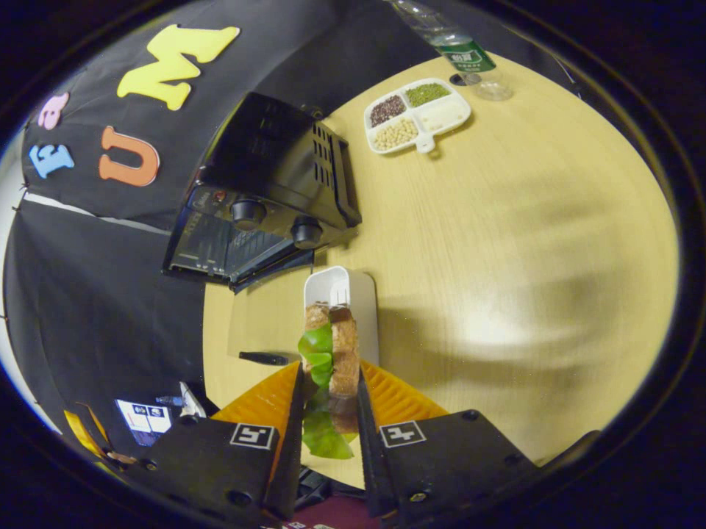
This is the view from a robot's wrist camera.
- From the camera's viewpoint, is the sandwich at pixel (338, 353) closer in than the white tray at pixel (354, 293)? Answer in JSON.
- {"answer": true}
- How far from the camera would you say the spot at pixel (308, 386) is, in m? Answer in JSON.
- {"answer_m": 0.114}
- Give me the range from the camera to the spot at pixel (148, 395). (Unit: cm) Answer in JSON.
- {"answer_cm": 85.6}
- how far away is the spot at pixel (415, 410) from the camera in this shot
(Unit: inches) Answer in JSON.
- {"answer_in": 3.3}
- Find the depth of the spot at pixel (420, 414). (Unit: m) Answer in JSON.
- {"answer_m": 0.079}
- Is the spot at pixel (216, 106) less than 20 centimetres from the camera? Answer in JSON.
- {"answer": false}
